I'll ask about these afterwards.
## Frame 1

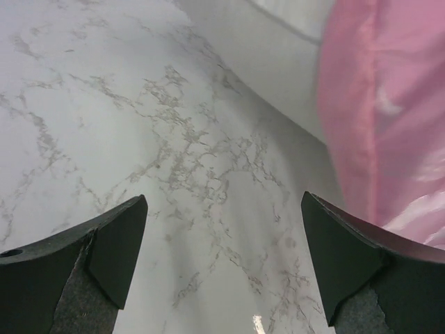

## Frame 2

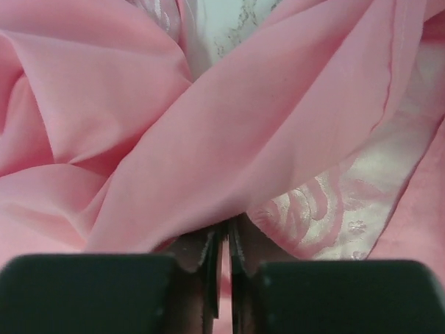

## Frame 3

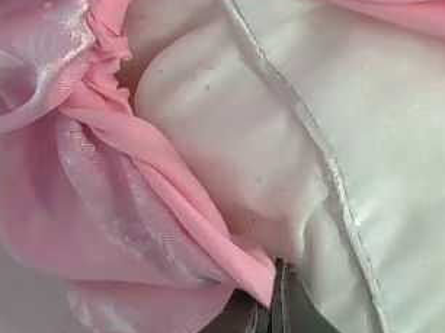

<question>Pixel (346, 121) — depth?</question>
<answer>14.0 cm.</answer>
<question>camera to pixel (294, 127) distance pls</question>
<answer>14.1 cm.</answer>
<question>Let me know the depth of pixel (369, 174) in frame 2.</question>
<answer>17.6 cm.</answer>
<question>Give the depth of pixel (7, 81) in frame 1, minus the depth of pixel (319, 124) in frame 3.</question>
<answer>22.3 cm.</answer>
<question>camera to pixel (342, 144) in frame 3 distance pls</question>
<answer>13.9 cm.</answer>
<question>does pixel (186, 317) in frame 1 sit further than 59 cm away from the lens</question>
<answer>No.</answer>
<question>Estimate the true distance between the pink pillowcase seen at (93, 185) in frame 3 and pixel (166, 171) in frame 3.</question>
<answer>2.0 cm.</answer>
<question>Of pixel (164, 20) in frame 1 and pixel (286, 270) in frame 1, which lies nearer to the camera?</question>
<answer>Pixel (286, 270) in frame 1.</answer>
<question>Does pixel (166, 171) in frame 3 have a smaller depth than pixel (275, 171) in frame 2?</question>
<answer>No.</answer>
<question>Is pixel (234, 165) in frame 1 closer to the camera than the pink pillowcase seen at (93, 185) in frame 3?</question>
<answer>No.</answer>
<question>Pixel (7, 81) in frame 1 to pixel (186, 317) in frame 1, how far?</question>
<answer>37.9 cm.</answer>
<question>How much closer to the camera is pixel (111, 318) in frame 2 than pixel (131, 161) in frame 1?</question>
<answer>29.6 cm.</answer>
